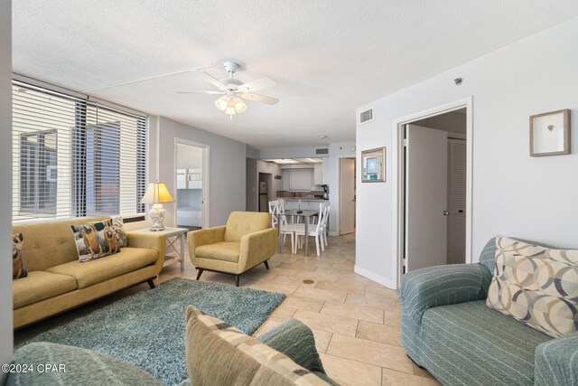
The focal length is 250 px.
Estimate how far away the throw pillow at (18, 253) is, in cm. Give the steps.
Edge pixels: (19, 232), (20, 278)
Physical size ~ 39.3 cm
Size in the image = sqrt((20 - 19)**2 + (278 - 232)**2) = 46 px
Distance from the camera = focal length * physical size / size in the image = 250 * 39.3 / 46 = 213.6 cm
